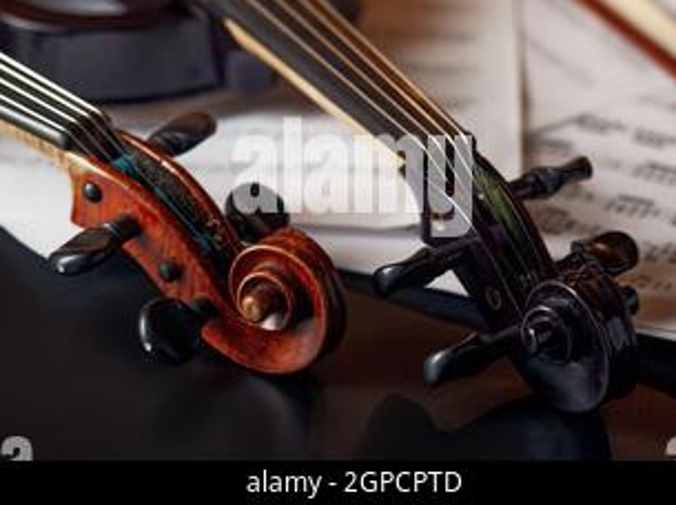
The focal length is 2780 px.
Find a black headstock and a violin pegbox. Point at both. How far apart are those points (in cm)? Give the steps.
Black headstock: pixel (533, 295), depth ≈ 89.8 cm
Violin pegbox: pixel (205, 260), depth ≈ 93.0 cm
Offset across the image ≈ 10.8 cm
Depth offset = 93.0 − 89.8 = 3.2 cm
Distance = √(offset across the image² + depth offset²) = √(10.8² + 3.2²) = 11.3 cm
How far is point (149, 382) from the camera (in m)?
0.95
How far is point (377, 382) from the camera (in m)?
0.95
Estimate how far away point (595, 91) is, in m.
1.19
